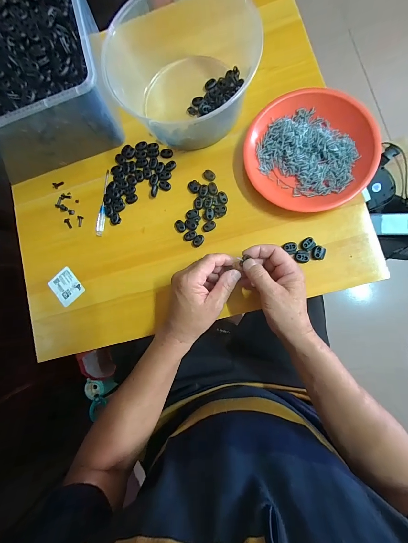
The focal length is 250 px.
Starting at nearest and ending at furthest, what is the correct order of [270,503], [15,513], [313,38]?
[270,503], [15,513], [313,38]

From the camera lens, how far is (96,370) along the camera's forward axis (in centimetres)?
80.2

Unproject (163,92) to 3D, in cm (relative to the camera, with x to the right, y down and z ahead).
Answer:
(-7.5, -33.1, 45.3)

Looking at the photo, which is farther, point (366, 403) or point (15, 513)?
point (15, 513)

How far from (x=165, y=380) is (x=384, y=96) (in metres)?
1.826

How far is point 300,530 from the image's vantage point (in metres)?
0.200

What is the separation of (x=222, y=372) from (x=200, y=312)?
0.679ft

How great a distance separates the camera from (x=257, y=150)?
399 mm

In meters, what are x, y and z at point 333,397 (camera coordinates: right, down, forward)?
(0.164, 0.159, 0.310)

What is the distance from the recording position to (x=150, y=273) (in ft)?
1.373

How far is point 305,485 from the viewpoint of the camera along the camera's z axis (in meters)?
0.240

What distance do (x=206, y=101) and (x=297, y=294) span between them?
0.363m

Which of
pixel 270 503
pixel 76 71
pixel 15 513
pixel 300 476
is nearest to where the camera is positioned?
pixel 270 503

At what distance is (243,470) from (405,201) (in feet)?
2.296

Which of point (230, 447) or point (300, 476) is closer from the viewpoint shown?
point (300, 476)

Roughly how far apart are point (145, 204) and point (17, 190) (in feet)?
0.865

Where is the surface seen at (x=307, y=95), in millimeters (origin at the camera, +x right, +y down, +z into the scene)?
(164, -278, 388)

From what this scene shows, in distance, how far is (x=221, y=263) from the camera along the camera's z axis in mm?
343

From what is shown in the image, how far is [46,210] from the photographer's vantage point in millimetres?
457

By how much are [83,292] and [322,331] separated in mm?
492

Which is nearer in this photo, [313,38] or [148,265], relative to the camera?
[148,265]

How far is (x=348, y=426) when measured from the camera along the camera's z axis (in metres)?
0.305

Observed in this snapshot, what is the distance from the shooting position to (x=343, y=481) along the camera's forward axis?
9.98 inches
